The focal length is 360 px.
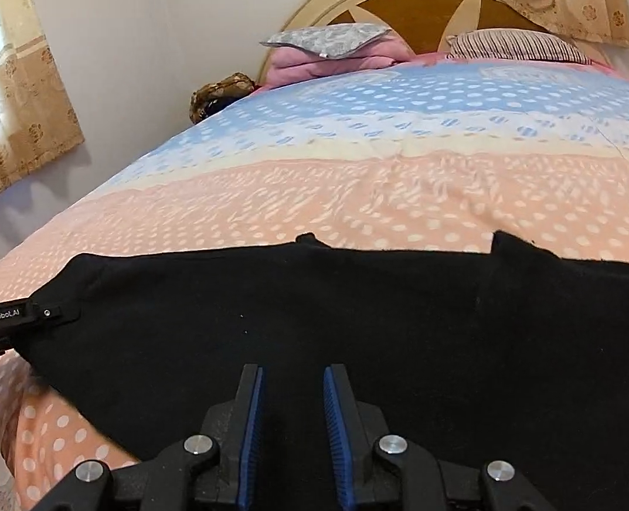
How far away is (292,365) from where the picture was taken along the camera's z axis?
158mm

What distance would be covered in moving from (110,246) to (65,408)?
0.900 feet

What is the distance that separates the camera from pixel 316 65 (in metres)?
1.308

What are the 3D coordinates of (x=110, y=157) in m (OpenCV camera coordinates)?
(-1.039, -0.524, 1.603)

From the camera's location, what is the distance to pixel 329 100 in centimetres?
85.5

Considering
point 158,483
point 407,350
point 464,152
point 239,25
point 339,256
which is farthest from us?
point 239,25

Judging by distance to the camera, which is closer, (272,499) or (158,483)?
(158,483)

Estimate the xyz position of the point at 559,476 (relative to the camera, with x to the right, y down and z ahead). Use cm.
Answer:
(8.4, 7.0, 8.2)

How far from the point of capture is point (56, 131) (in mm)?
1258

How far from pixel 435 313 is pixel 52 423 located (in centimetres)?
22.3

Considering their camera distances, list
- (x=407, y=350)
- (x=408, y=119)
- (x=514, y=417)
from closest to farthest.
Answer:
(x=514, y=417) → (x=407, y=350) → (x=408, y=119)

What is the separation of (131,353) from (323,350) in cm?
11.9

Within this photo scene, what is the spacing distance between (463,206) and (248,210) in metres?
0.220

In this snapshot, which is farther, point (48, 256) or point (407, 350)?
point (48, 256)

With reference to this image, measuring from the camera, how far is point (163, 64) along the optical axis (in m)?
1.853

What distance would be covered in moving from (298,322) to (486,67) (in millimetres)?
1166

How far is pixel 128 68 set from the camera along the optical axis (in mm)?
1631

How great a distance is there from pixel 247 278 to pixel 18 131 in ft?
5.161

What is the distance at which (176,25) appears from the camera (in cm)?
187.0

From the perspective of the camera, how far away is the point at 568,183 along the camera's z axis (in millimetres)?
259

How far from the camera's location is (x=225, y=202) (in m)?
0.416

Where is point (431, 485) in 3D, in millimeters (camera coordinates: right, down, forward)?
(25, 46, 60)

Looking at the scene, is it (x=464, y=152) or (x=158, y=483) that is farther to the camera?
(x=464, y=152)
